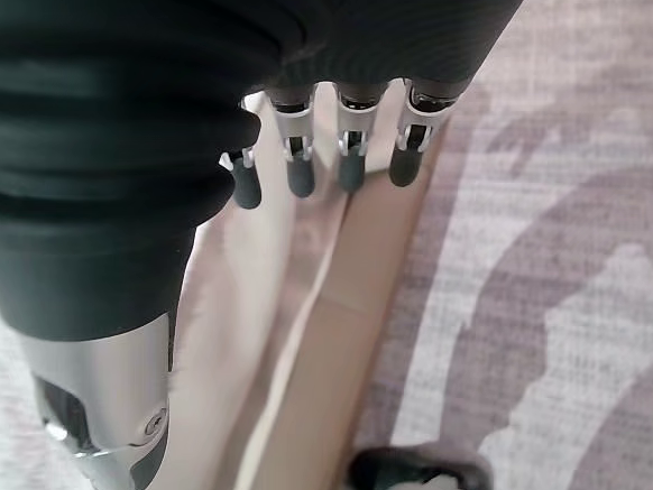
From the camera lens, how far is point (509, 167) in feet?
2.45

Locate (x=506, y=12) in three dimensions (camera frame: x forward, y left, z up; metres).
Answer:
(0.075, -0.037, 0.048)

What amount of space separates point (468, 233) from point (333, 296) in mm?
393

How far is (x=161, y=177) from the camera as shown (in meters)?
0.06

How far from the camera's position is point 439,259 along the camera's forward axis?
700 millimetres

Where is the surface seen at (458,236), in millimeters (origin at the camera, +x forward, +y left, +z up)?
(712, -261, 18)

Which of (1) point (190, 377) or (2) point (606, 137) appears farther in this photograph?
(2) point (606, 137)

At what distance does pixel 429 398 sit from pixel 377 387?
0.286ft

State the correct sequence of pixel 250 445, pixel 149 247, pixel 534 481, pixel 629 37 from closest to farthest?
pixel 149 247 → pixel 250 445 → pixel 534 481 → pixel 629 37

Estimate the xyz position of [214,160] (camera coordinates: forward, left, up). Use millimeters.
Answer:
(66, 21, 16)

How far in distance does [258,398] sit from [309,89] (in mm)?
330

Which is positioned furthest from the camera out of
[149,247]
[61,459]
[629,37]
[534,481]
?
[629,37]

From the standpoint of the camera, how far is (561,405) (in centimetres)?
57.0

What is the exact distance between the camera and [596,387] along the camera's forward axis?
1.867 feet

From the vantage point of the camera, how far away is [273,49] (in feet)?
0.21

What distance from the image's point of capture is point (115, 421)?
0.06 meters

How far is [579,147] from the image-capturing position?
735 mm

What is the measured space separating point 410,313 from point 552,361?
23.6cm

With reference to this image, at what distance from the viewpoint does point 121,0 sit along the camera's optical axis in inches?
1.62

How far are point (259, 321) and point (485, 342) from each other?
454mm

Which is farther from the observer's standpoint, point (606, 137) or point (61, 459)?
point (606, 137)

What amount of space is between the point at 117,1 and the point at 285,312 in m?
0.36
